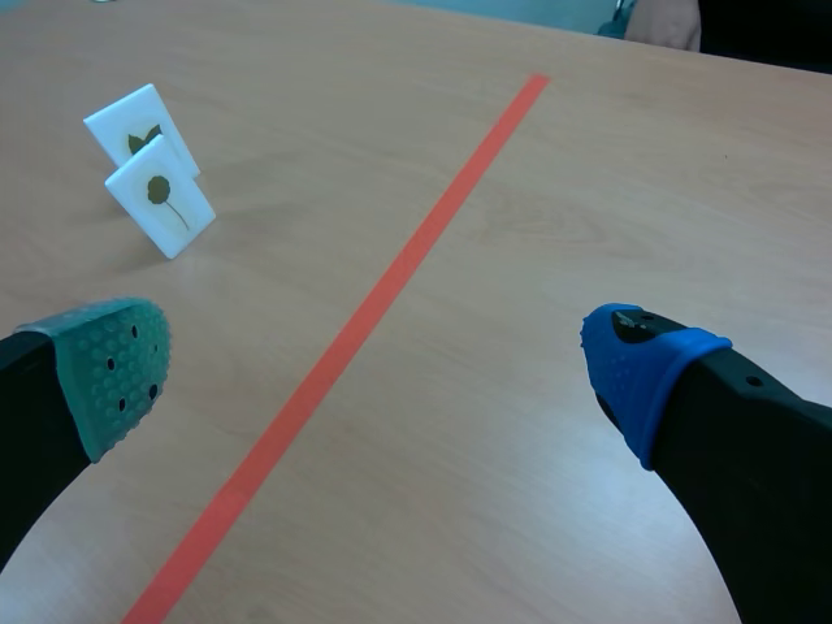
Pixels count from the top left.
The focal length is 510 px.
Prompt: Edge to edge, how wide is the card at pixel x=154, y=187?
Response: Roughly 5.7 cm

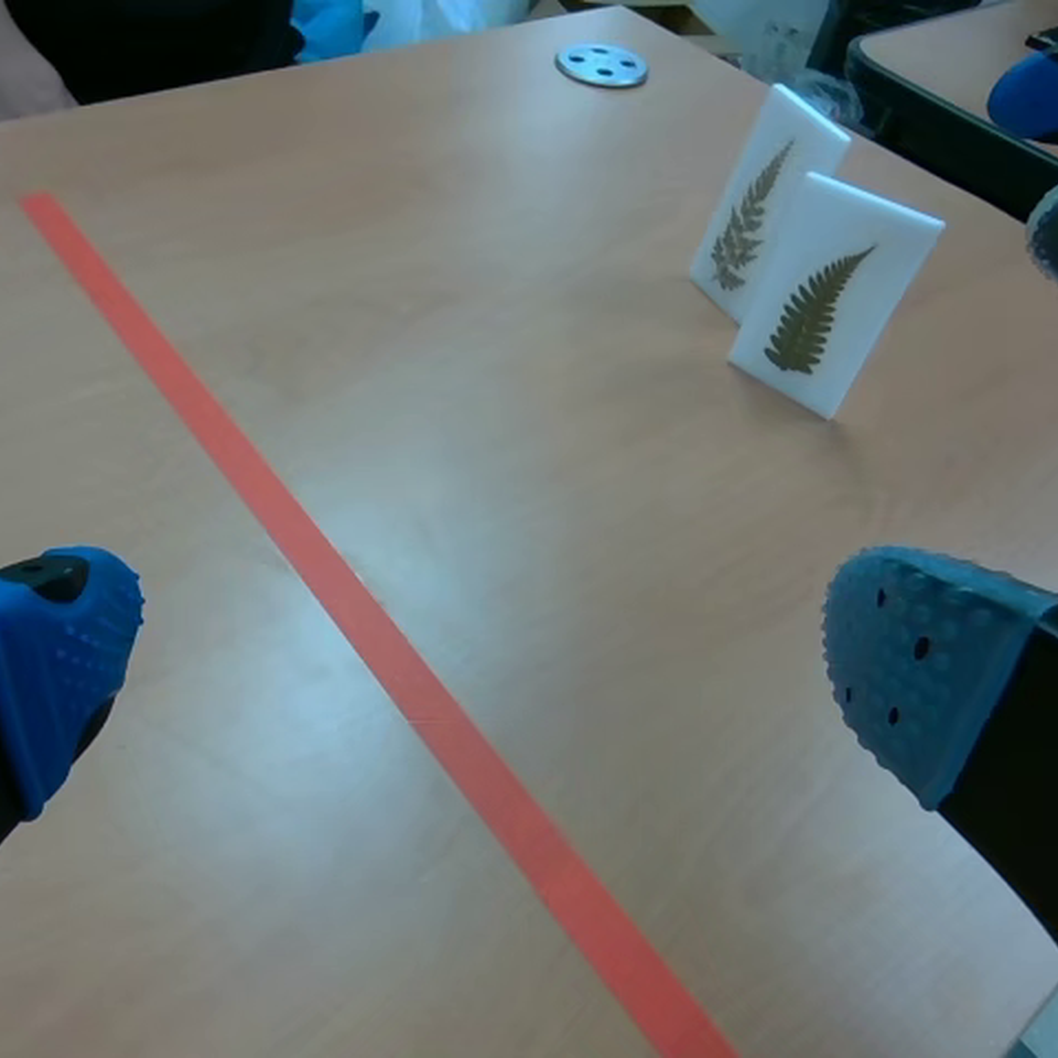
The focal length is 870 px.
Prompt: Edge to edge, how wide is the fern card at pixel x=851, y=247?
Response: Roughly 5.8 cm

